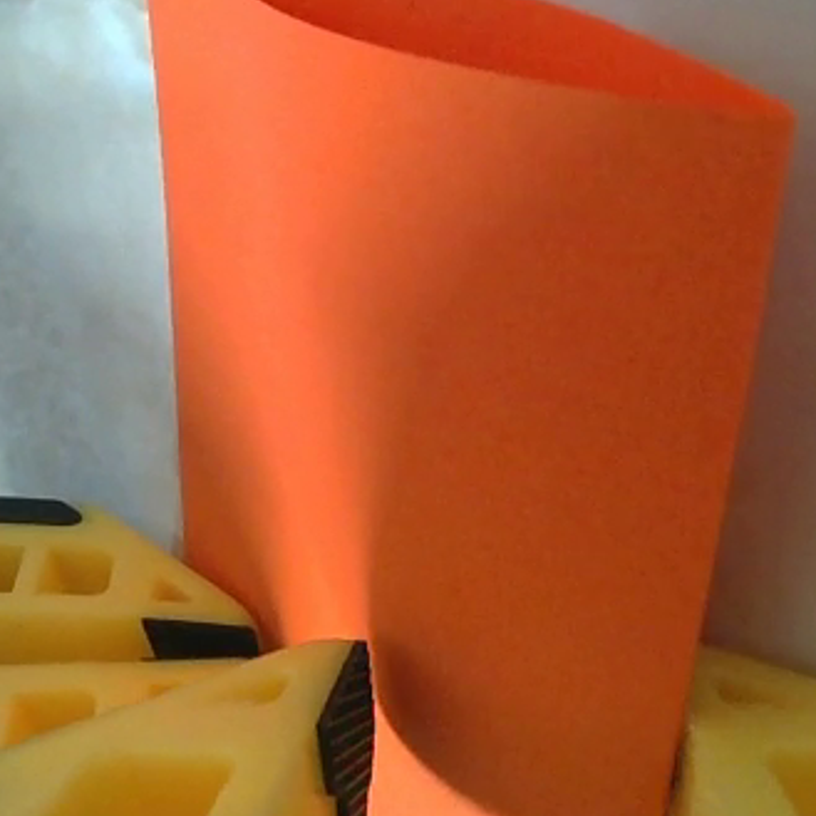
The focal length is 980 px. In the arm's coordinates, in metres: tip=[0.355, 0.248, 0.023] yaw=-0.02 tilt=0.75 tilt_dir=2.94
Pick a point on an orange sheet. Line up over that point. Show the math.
Orange sheet: pixel (472, 219)
Going straight down, the gripper lands at: (503, 686)
Offset right in the image ≈ 0.000 m
Offset up in the image ≈ 0.046 m
Image right, in the arm's axes = (cos(yaw), sin(yaw)) = (cos(-0.02), sin(-0.02)) = (1.000, -0.020)
Image up, in the arm's axes = (-sin(yaw), cos(yaw)) = (0.020, 1.000)
Move = offset right * image right + offset up * image up = 0.000 * (1.000, -0.020) + 0.046 * (0.020, 1.000) = (0.001, 0.046) m
New position = tip + move = (0.355, 0.248) + (0.001, 0.046) = (0.356, 0.294) m
Length of the move = sqrt(0.001^2 + 0.046^2) = 0.046 m
Lined up to begin with (within 0.02 m)? 0.046 >= 0.02, so no
